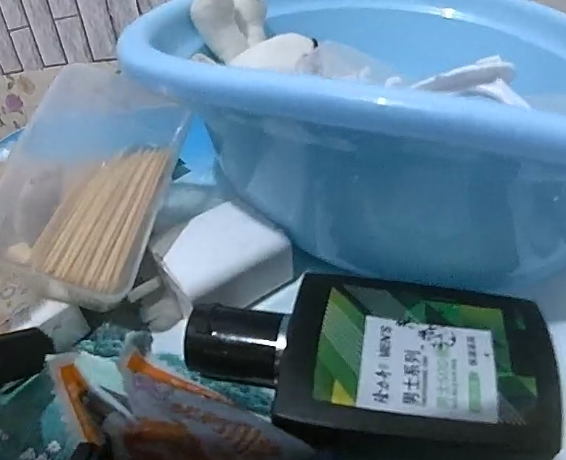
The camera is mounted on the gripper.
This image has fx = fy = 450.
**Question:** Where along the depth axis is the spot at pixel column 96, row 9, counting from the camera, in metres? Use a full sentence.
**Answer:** From the viewpoint of this photo, the spot at pixel column 96, row 9 is 0.75 m away.

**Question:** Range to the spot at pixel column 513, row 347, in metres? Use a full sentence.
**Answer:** The depth of the spot at pixel column 513, row 347 is 0.12 m.

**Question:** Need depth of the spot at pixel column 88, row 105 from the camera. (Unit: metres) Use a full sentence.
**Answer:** The distance between the lens and the spot at pixel column 88, row 105 is 0.16 m.

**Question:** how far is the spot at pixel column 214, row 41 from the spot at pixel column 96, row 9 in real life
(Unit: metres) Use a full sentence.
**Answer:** From the spot at pixel column 96, row 9 to the spot at pixel column 214, row 41 it is 0.71 m.

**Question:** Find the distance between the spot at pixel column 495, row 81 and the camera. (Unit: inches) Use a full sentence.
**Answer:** The spot at pixel column 495, row 81 has a depth from the camera of 6 in.

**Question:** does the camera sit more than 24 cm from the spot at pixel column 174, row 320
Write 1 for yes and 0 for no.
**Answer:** 0

